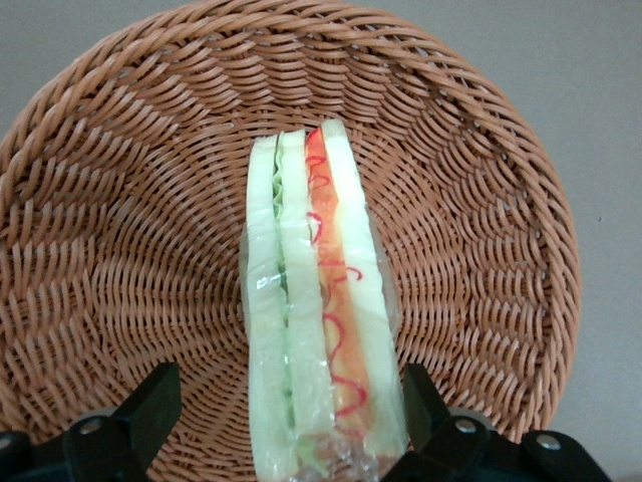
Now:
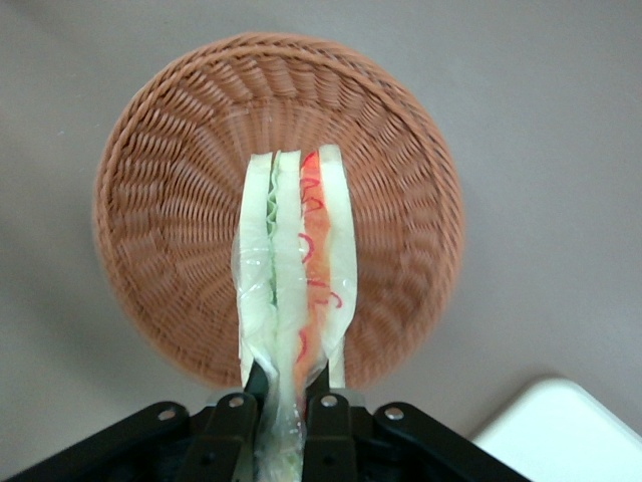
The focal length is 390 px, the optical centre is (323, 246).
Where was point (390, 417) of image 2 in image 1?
on the gripper
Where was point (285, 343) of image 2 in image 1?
moved
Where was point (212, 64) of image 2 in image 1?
[179, 44]
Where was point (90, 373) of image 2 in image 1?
out of view
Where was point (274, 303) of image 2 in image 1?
moved
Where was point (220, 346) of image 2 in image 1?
out of view
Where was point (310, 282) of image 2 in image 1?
moved
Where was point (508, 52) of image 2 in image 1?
[594, 50]
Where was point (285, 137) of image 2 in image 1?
hidden
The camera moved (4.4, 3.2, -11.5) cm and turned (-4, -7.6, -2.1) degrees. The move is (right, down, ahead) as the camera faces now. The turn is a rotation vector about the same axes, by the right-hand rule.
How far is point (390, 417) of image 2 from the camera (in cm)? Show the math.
Match in image 1: it moves with the camera, so can't triangulate
Depth ≈ 10.7 cm
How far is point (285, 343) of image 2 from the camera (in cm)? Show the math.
Match in image 1: it moved, so can't triangulate
Depth ≈ 14.1 cm
